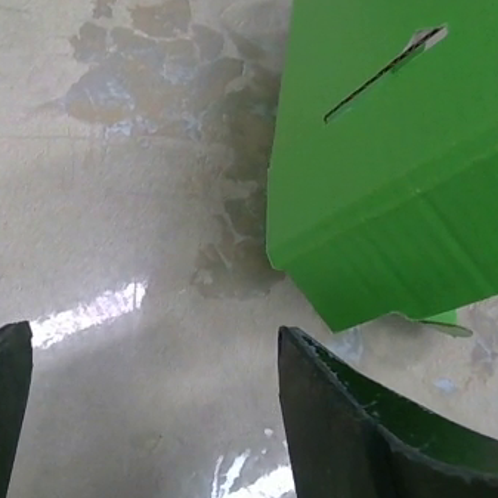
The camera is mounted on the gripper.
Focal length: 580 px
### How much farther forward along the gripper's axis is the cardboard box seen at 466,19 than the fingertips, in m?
0.024 metres

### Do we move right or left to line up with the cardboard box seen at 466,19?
right

